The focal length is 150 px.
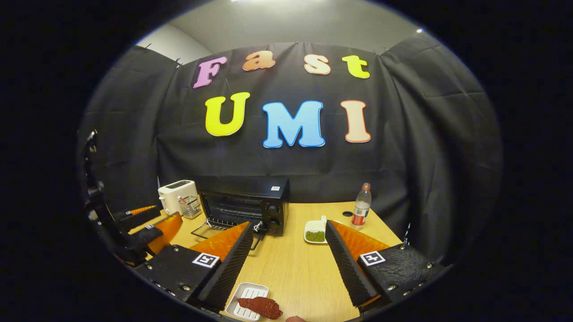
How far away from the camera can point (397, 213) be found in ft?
2.221

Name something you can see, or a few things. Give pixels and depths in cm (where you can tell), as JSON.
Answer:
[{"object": "tabletop", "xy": [295, 272], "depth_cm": 28.2}, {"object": "food", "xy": [260, 307]}]

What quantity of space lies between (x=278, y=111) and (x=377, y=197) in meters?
0.818

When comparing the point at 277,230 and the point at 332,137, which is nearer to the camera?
the point at 277,230

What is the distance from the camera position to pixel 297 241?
0.430 meters

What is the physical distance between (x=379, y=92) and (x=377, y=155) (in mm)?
494

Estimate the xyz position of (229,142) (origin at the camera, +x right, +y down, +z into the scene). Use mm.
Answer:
(-346, -142, 790)

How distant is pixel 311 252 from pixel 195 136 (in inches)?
38.03

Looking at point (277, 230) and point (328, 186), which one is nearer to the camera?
point (277, 230)

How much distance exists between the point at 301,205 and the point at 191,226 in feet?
1.821

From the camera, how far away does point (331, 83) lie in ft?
2.384

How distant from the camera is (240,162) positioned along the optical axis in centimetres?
79.5

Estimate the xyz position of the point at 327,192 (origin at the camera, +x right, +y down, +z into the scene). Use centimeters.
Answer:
(21.4, 18.0, 76.1)

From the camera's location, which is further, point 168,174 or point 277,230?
point 168,174

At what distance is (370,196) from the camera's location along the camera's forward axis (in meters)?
0.442

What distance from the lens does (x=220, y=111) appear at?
0.778 meters

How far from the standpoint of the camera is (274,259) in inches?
13.41

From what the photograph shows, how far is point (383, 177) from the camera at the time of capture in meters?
0.723
